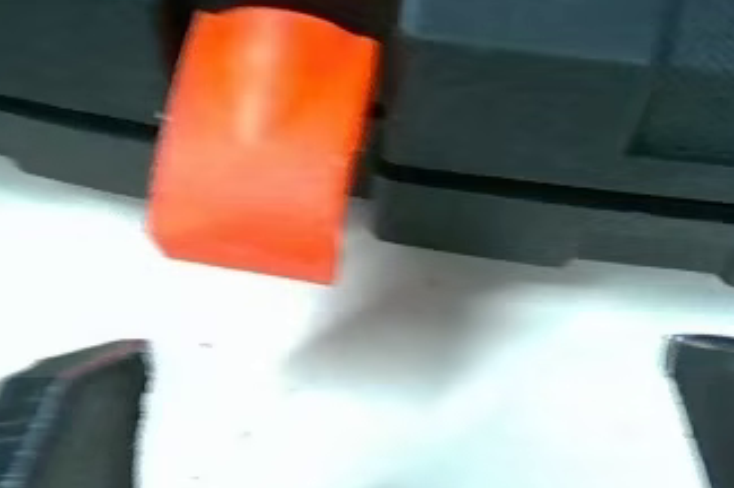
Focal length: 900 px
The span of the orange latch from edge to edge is 2.9 cm.
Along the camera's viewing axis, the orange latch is 13.3 cm out.
